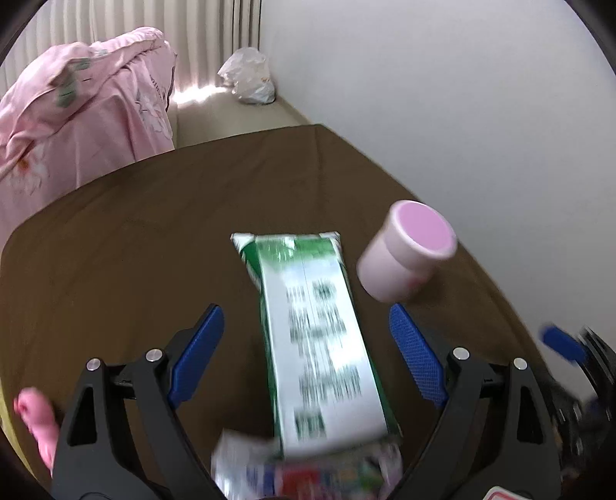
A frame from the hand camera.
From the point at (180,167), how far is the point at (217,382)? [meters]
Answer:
approx 0.222 m
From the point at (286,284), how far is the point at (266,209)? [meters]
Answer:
approx 0.101 m
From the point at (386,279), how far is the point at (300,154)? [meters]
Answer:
approx 0.196 m
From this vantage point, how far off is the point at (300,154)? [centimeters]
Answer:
28.2 cm or so.
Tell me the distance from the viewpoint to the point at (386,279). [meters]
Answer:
Maybe 0.157 m.
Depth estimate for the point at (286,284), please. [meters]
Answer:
0.131 m, roughly.
